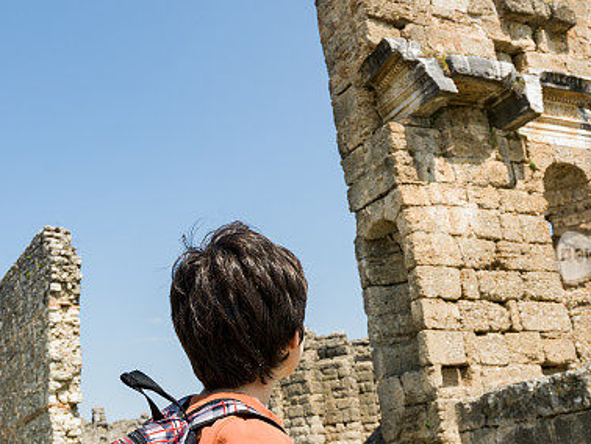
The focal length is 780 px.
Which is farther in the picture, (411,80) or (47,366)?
(47,366)

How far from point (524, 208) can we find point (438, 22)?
2.67 m

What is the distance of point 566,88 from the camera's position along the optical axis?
10.7 meters

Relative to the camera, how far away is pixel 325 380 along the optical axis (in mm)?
15630

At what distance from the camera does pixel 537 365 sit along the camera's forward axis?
909 centimetres

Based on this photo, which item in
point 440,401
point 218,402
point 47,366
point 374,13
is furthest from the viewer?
point 47,366

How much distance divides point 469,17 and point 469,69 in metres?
1.67

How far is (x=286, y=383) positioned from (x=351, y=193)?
23.3ft

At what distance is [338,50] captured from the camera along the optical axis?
10.2 m

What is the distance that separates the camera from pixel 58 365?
1199cm

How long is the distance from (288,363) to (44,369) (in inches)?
441

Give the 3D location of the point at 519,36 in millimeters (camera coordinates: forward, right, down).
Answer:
(11114, 3124, -2576)

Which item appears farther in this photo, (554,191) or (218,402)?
(554,191)

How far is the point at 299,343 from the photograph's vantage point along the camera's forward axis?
1859 mm

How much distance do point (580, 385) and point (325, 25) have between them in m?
5.88

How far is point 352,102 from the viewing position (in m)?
9.78

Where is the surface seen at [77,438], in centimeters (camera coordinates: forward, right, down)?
(1179, -335, 332)

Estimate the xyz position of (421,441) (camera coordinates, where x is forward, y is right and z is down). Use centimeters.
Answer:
(849, 137, 240)

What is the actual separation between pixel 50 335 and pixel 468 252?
6.70 m

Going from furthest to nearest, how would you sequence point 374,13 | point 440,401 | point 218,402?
point 374,13, point 440,401, point 218,402

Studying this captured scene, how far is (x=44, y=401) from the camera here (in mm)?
12033

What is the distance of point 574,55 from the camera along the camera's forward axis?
11470mm

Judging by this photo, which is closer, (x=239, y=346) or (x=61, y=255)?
(x=239, y=346)
